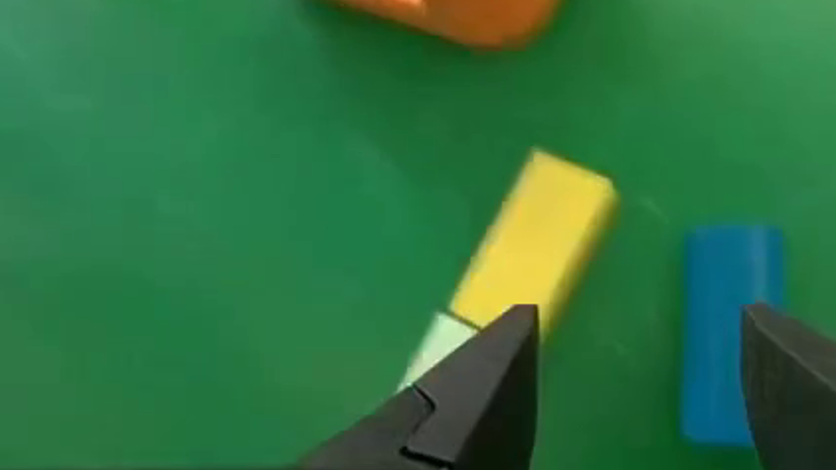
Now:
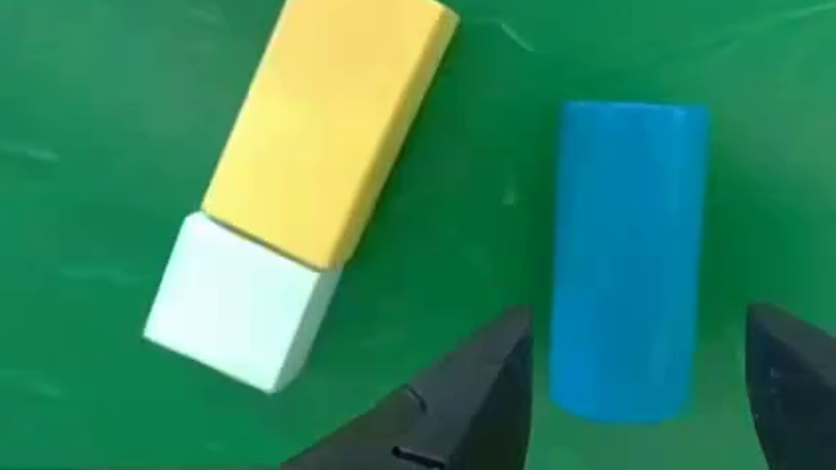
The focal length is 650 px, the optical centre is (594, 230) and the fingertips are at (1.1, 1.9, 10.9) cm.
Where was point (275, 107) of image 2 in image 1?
[497, 250]
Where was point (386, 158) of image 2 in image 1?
[570, 283]
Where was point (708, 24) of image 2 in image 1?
[788, 193]
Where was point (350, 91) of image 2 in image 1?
[550, 236]
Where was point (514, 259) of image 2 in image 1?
[657, 364]
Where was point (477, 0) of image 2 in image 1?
[633, 189]
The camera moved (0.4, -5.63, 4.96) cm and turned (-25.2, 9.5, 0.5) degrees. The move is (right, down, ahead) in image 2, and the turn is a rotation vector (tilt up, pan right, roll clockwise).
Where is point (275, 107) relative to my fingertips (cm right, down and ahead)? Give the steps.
Match in image 1: (497, 250)
Lens distortion: small
Without the rotation = (497, 250) rotated by (25.2, -9.5, -0.5) degrees = (366, -57)
Disparity in y = -57 - 107 = -164 px
Pixels from centre = -57 - 230 = -287 px
Depth = (focal length * move down - pixels from centre * move ahead) / disparity = (650 * (-5.63) - (-287) * 4.96) / (-164) = (-3659.5 - (-1423.52)) / (-164) = -2235.98 / (-164) = 13.6 cm
Right of the camera = (x - centre x) * depth / focal length = (275 - 594) * 13.6 / 650 = -6.7 cm
Down from the camera = (y - centre y) * depth / focal length = (107 - 230) * 13.6 / 650 = -2.6 cm
Offset = (right, down, depth) - fingertips = (-6.7, -2.6, 13.6) - (1.1, 1.9, 10.9) = (-7.8, -4.5, 2.7) cm
Between the fingers? no
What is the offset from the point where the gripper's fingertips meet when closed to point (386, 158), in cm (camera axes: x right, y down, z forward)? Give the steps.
Match in image 1: (570, 283)
Lens distortion: small
Without the rotation = (570, 283) rotated by (25.2, -9.5, -0.5) degrees = (453, -16)
Disparity in y = -16 - 158 = -174 px
Pixels from centre = -16 - 230 = -246 px
Depth = (focal length * move down - pixels from centre * move ahead) / disparity = (650 * (-5.63) - (-246) * 4.96) / (-174) = (-3659.5 - (-1220.16)) / (-174) = -2439.34 / (-174) = 14.0 cm
Right of the camera = (x - centre x) * depth / focal length = (386 - 594) * 14.0 / 650 = -4.5 cm
Down from the camera = (y - centre y) * depth / focal length = (158 - 230) * 14.0 / 650 = -1.6 cm
Offset = (right, down, depth) - fingertips = (-4.5, -1.6, 14.0) - (1.1, 1.9, 10.9) = (-5.6, -3.5, 3.1) cm
Between the fingers? no
